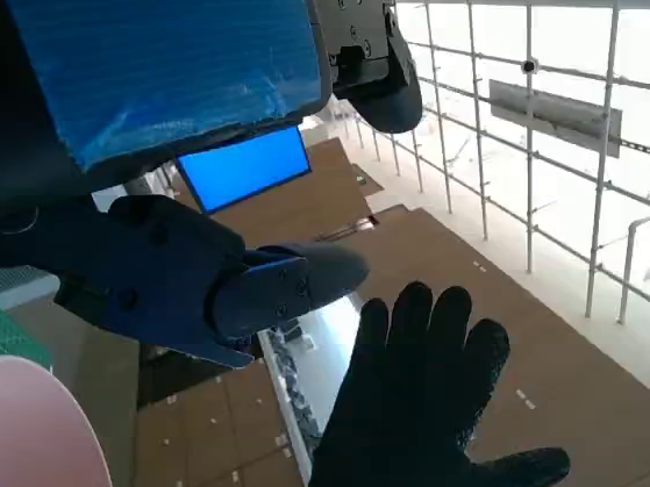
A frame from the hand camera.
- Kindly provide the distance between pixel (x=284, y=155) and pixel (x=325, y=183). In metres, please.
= 2.78
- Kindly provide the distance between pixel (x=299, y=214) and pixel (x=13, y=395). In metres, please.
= 3.79
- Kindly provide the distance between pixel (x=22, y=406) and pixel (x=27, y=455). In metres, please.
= 0.04
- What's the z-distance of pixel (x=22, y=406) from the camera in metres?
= 0.35
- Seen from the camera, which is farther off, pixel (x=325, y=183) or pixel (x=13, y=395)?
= pixel (x=325, y=183)
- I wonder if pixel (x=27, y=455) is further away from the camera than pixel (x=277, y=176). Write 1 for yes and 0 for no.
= 0
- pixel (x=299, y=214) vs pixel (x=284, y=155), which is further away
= pixel (x=299, y=214)
